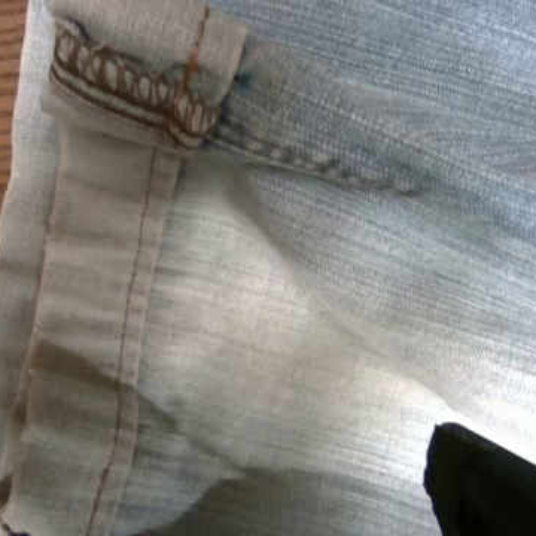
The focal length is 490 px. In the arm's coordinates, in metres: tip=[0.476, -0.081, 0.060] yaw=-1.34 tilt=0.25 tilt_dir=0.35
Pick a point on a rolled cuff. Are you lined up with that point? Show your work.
Rolled cuff: pixel (134, 82)
Spot straight below the gripper: (203, 333)
Error right in the image: about -0.020 m
Error up in the image: about 0.076 m
Image right, in the arm's axes = (cos(yaw), sin(yaw)) = (cos(-1.34), sin(-1.34)) = (0.229, -0.973)
Image up, in the arm's axes = (-sin(yaw), cos(yaw)) = (0.973, 0.229)
Move = error right * image right + error up * image up = -0.020 * (0.229, -0.973) + 0.076 * (0.973, 0.229) = (0.069, 0.037) m
Target = tip + move = (0.476, -0.081) + (0.069, 0.037) = (0.545, -0.044) m
Length of the move = sqrt(0.069^2 + 0.037^2) = 0.078 m
Lined up (within 0.02 m)? 0.078 >= 0.02, so no
